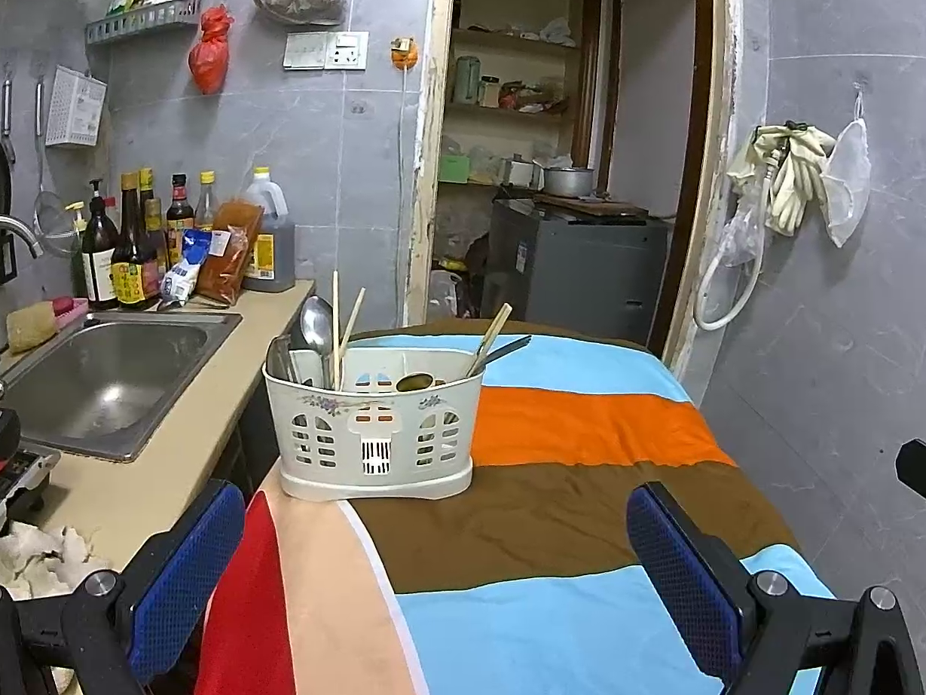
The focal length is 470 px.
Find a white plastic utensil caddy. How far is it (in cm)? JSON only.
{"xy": [366, 440], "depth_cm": 37.9}
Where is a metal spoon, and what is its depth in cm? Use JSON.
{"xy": [316, 311], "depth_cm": 42.3}
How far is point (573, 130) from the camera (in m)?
1.988
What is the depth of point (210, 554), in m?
0.088
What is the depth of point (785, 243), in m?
0.837
